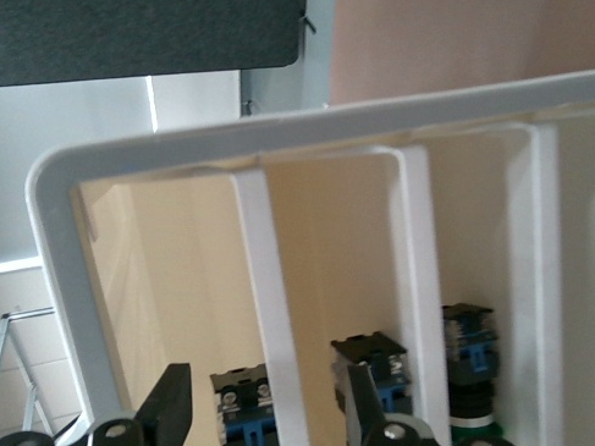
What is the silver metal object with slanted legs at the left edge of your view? It looks like part of a metal ladder or a similar metal frame.
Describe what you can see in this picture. A white bin with divided compartments holds small black and blue electrical-looking parts, with dark gripper fingers at the bottom edge and a room with a dark grey panel in the background.
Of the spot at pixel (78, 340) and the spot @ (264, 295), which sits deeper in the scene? the spot @ (264, 295)
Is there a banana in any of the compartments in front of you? No, there is no banana in any of the compartments.
